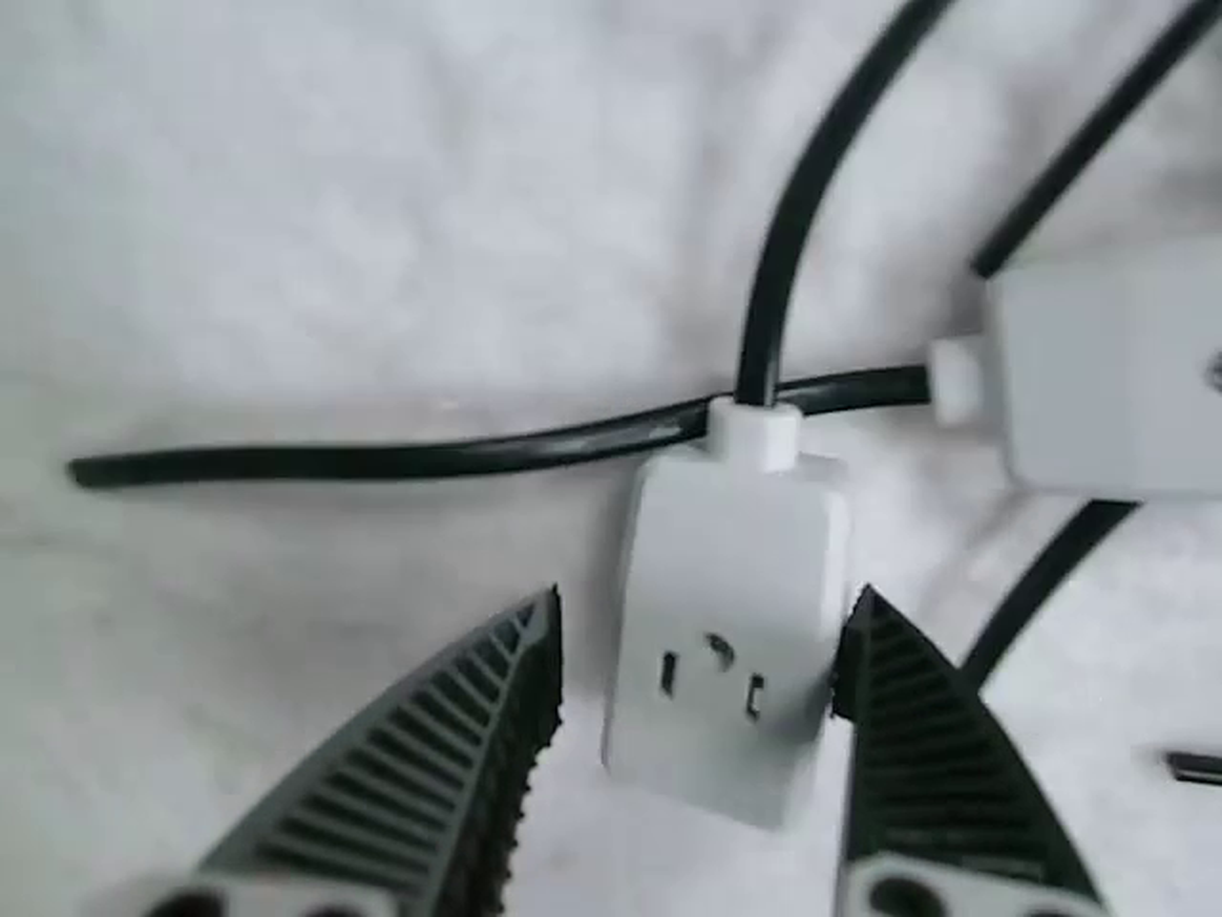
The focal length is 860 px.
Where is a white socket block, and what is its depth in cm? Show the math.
Position in the image: (736, 562)
Opposite edges: (699, 805), (758, 437)
Size in pixels = sqrt((758 - 699)^2 + (805 - 437)^2) = 373 px
Physical size: about 5.2 cm
Distance from the camera = focal length * physical size / size in pixels = 860 * 5.2 / 373 = 12.0 cm
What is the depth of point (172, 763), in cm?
15.2
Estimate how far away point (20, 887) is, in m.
0.164
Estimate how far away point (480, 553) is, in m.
0.135
